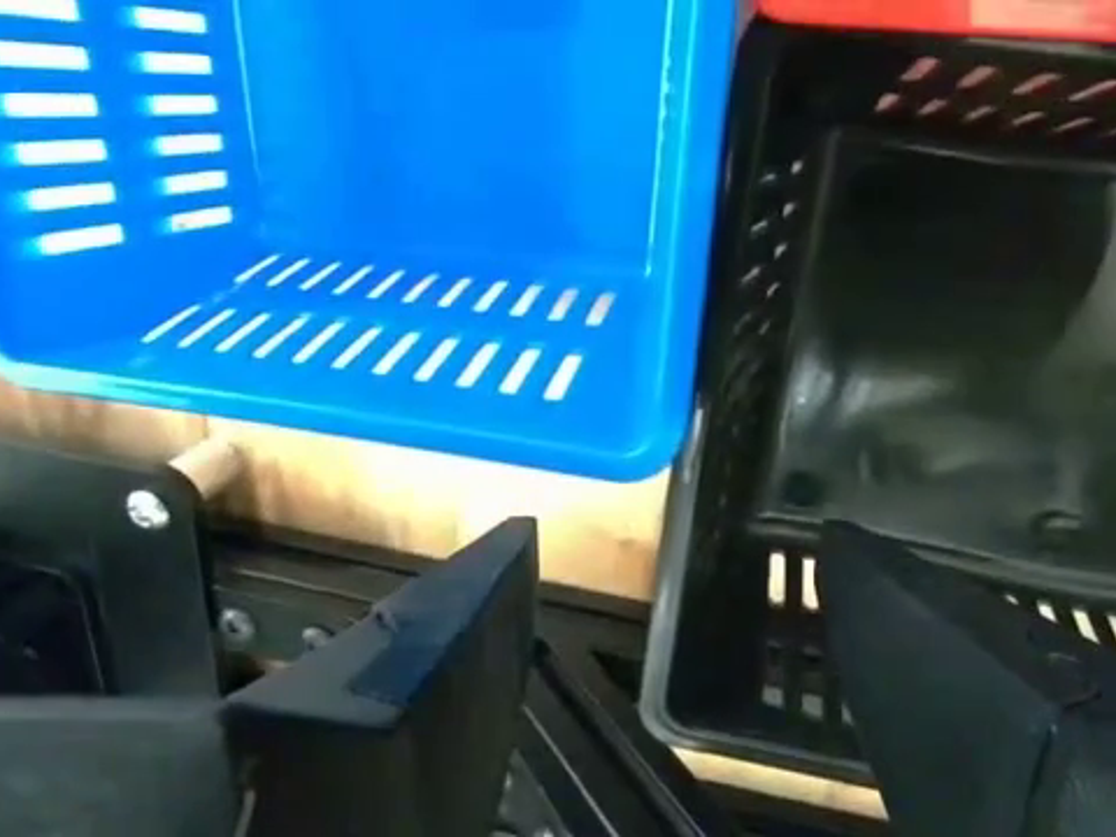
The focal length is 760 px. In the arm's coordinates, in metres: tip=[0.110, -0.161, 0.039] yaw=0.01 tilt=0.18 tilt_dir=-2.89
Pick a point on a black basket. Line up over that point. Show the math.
Black basket: at (1035, 419)
Spot straight below the gripper: (703, 499)
Offset right in the image ≈ 0.065 m
Offset up in the image ≈ -0.001 m
Image right, in the arm's axes = (cos(yaw), sin(yaw)) = (cos(0.01), sin(0.01)) = (1.000, 0.010)
Image up, in the arm's axes = (-sin(yaw), cos(yaw)) = (-0.010, 1.000)
Move = offset right × image right + offset up × image up = 0.065 × (1.000, 0.010) + (-0.001) × (-0.010, 1.000) = (0.065, 0.000) m
New position = tip + move = (0.110, -0.161) + (0.065, 0.000) = (0.175, -0.161) m
Distance to move = √(0.065² + 0.000²) = 0.065 m
Lined up already (within 0.02 m)? 0.065 ≥ 0.02, so no
